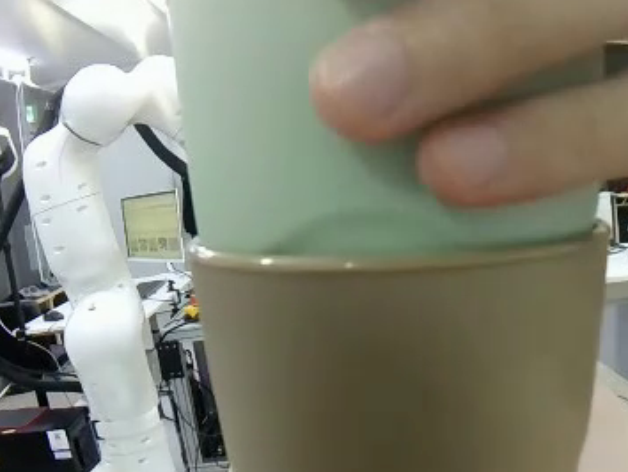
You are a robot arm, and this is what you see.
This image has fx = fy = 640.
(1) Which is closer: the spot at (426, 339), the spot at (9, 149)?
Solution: It looks like the spot at (426, 339) is nearer.
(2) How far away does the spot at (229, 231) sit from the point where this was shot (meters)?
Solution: 0.11 meters.
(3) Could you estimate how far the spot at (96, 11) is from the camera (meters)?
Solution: That's 3.91 meters.
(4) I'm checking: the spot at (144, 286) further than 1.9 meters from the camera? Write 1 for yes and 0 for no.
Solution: 1
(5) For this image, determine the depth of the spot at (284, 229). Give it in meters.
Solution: Estimated at 0.10 meters.
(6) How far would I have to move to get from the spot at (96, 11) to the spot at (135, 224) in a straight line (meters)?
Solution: I get 1.64 meters.
